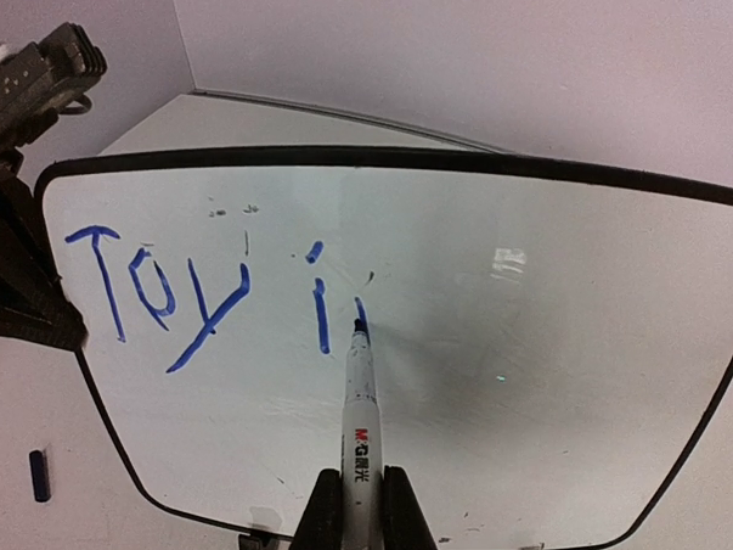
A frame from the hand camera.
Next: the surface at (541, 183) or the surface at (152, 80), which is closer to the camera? The surface at (541, 183)
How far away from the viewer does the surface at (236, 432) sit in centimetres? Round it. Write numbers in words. Seventeen centimetres
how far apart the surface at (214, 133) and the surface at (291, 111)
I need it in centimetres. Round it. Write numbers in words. Eleven centimetres
